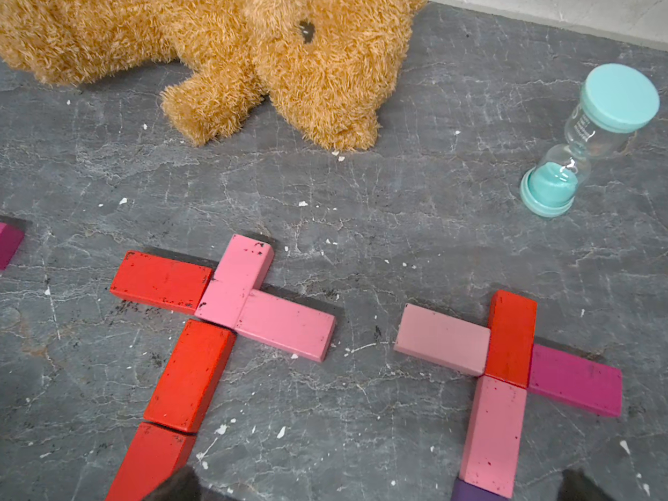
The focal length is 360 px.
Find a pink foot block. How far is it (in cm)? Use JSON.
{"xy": [437, 338], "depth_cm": 24.0}
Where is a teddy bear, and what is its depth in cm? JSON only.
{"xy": [290, 29], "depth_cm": 24.0}
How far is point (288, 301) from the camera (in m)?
0.244
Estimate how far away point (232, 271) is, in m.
0.248
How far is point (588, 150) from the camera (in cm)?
23.8
